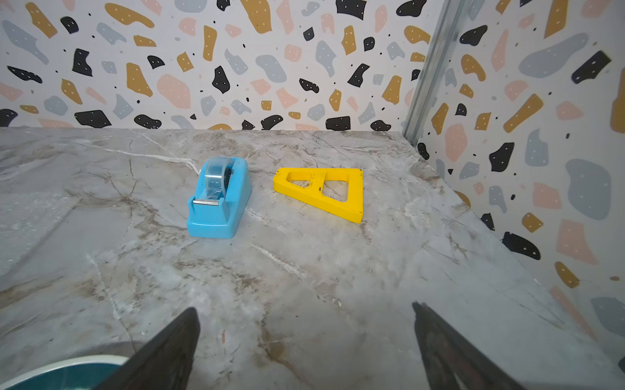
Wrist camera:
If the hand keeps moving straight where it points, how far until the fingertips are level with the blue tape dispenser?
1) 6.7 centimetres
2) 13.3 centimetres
2
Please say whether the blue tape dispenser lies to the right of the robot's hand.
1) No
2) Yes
1
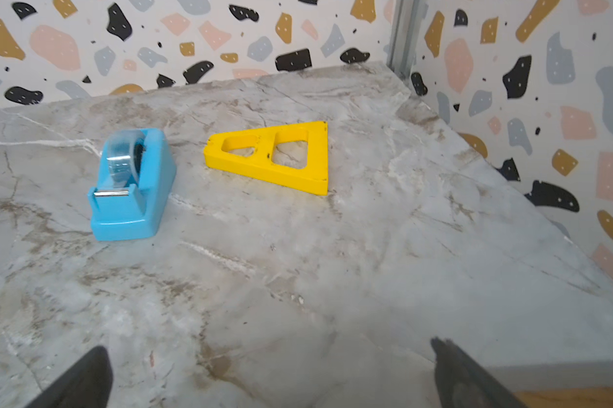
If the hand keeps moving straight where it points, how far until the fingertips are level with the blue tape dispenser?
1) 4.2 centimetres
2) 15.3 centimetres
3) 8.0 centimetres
2
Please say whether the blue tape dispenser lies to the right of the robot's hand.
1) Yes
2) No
2
